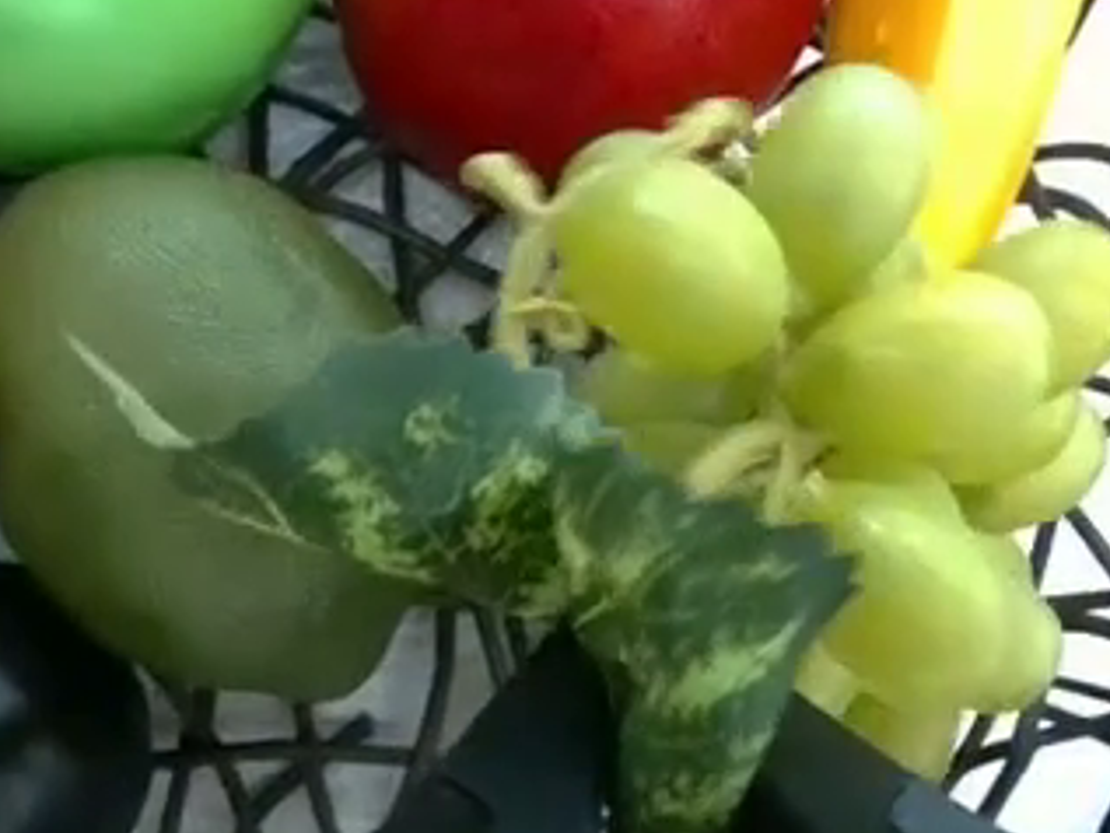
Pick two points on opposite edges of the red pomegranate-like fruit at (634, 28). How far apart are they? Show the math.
Actual span: about 7.1 cm
Endpoints: (341, 28), (814, 28)
Span in pixels = 814 - 341 = 473 px
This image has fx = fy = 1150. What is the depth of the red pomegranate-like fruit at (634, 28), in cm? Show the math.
Depth = focal length * actual span / span in pixels = 1150 * 7.1 / 473 = 17.3 cm
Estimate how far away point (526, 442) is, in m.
0.092
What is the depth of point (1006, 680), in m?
0.114
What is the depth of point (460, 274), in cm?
22.0
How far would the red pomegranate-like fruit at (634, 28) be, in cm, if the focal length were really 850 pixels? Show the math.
Depth = focal length * actual span / span in pixels = 850 * 7.1 / 473 = 12.8 cm
